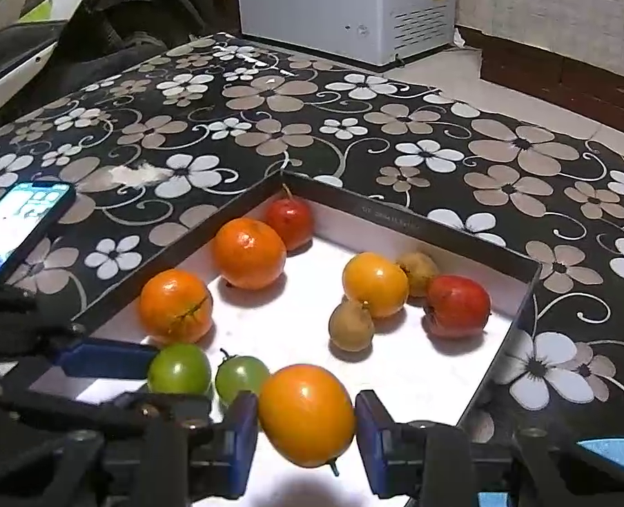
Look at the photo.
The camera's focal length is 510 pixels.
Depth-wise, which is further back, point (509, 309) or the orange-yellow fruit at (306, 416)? point (509, 309)
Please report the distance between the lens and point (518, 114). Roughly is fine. 155cm
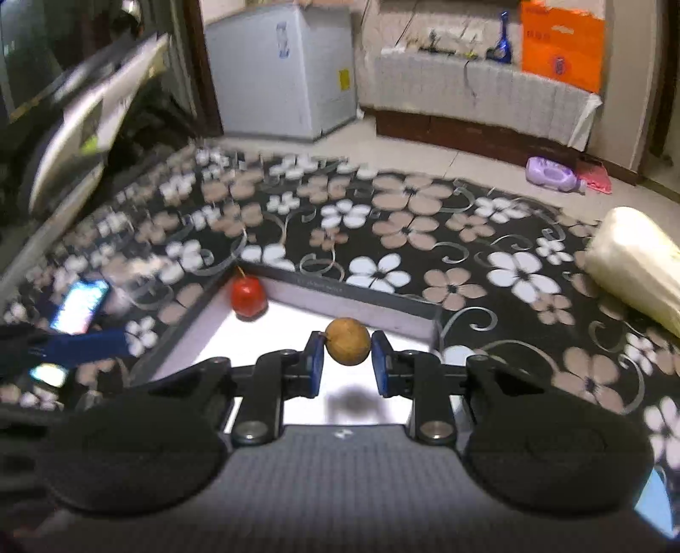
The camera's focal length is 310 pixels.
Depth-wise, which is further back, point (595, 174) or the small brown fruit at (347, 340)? point (595, 174)
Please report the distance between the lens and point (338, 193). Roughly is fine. 41cm
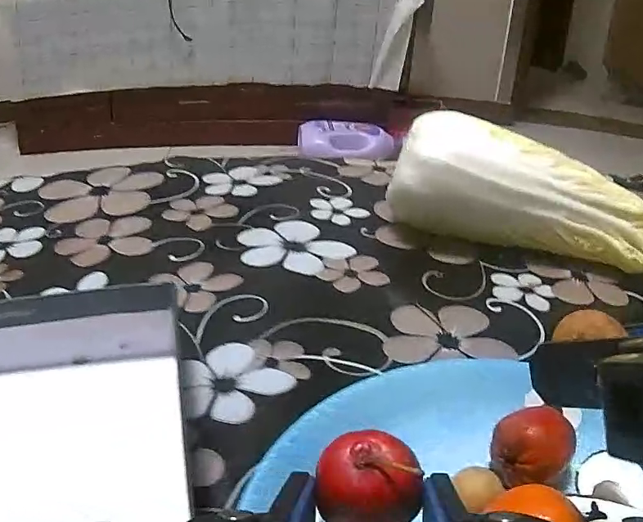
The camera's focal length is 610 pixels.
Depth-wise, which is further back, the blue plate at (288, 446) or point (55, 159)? point (55, 159)
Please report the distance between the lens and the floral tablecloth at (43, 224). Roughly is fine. 43cm
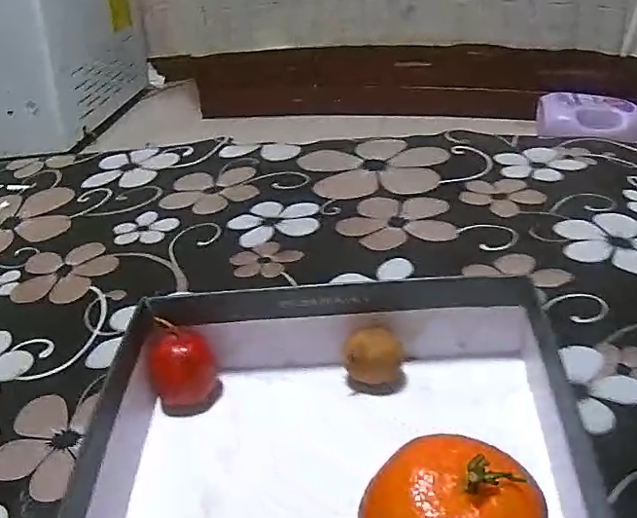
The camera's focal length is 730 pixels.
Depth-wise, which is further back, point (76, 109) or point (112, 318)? point (76, 109)
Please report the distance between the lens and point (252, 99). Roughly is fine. 192cm
